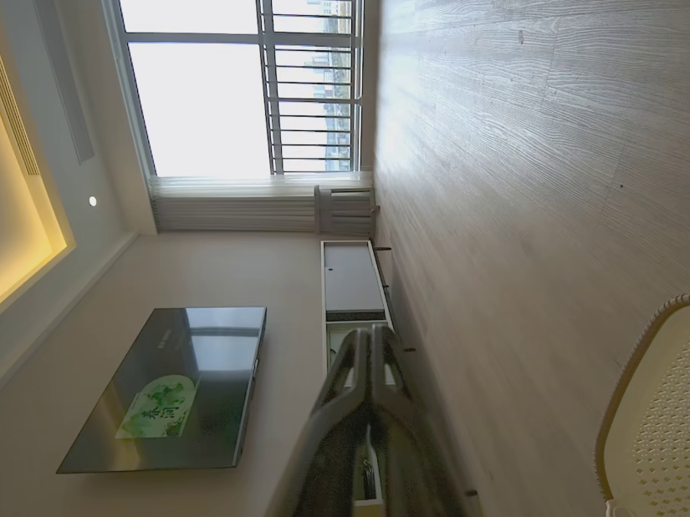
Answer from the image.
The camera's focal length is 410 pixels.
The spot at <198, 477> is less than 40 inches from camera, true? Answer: No
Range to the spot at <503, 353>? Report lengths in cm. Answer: 113.3 centimetres
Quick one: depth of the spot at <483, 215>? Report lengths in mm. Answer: 1249 millimetres
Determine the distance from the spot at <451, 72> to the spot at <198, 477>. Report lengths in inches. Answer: 78.4 inches
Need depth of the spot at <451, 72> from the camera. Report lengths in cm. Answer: 151.8 centimetres
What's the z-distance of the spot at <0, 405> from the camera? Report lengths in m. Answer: 2.280 metres
